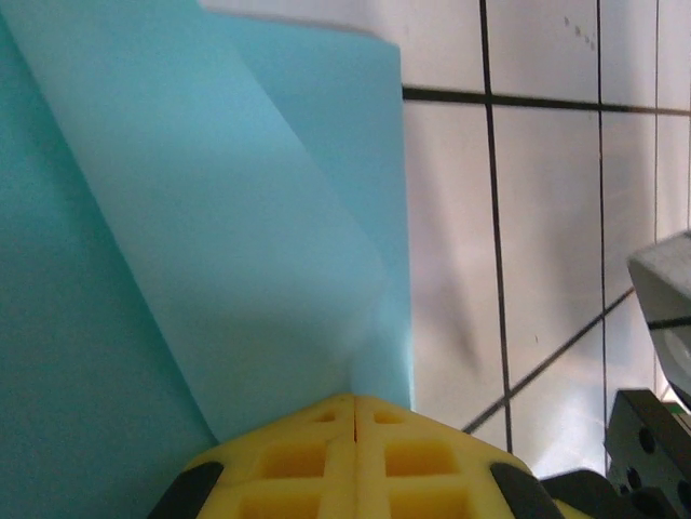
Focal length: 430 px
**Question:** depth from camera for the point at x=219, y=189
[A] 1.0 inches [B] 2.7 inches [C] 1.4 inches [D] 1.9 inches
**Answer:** [B] 2.7 inches

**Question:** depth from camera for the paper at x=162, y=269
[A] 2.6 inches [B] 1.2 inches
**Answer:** [A] 2.6 inches

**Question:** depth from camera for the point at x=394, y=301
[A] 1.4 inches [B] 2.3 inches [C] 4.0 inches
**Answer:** [C] 4.0 inches

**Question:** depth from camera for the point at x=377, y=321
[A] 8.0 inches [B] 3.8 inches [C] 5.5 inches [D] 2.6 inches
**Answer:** [B] 3.8 inches

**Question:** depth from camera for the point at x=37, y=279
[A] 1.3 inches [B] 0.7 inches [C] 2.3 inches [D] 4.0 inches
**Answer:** [C] 2.3 inches

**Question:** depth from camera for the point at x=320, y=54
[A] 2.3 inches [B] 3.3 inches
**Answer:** [B] 3.3 inches

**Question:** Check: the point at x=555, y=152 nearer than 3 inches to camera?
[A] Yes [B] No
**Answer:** [B] No

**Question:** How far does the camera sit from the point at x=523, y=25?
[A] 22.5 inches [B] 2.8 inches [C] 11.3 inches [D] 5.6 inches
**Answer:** [D] 5.6 inches

